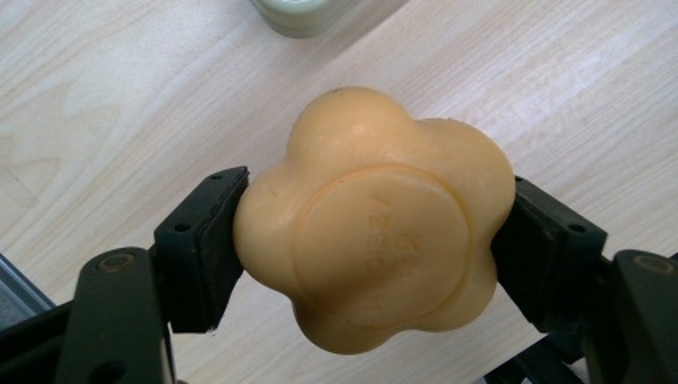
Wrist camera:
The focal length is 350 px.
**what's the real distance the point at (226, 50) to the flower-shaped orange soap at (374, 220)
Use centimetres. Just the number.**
12.9

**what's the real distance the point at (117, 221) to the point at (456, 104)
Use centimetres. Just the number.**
18.1

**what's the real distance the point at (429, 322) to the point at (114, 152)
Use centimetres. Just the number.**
16.6

